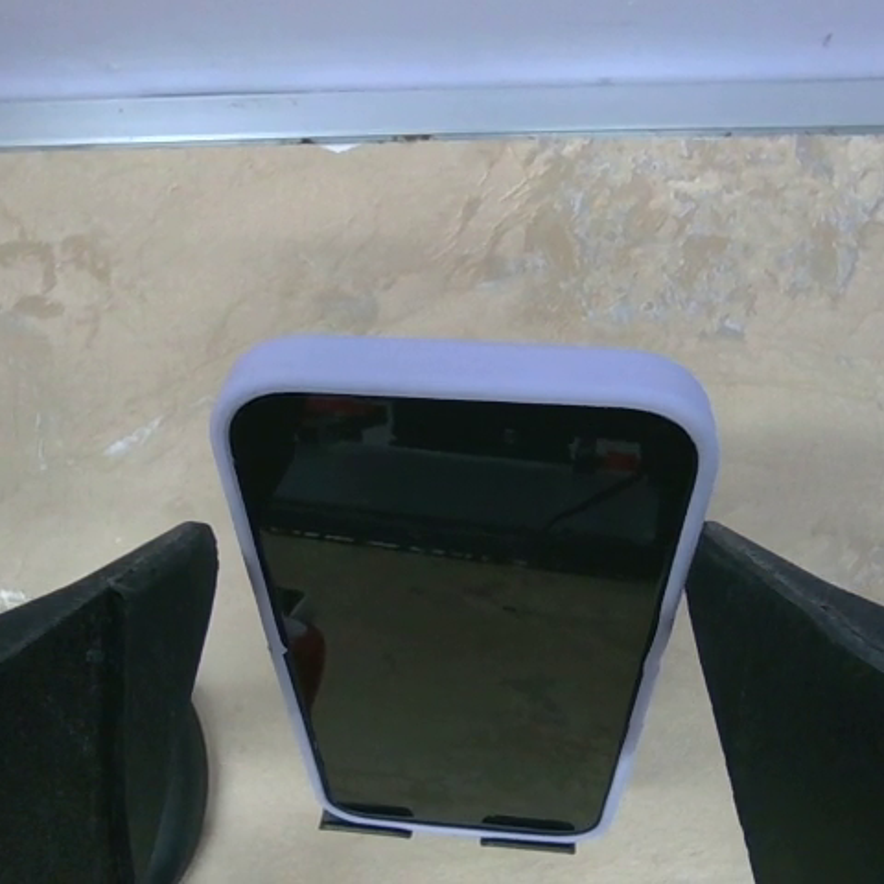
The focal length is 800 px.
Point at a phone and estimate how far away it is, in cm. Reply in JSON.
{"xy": [466, 479], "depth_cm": 11.8}
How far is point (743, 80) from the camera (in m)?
0.32
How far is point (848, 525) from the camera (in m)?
0.28
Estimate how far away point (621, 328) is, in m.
0.29
